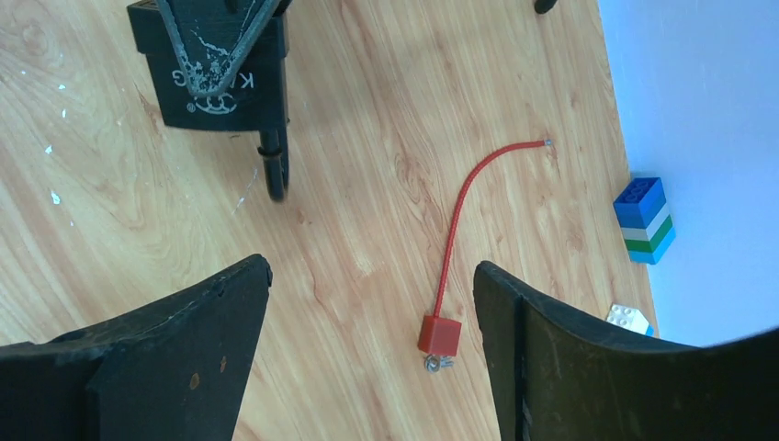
Operator: Estimate the distance from the fingertips to the black padlock at pixel (x=247, y=109).
Options: 8.5 cm | 4.2 cm
Robot: 8.5 cm
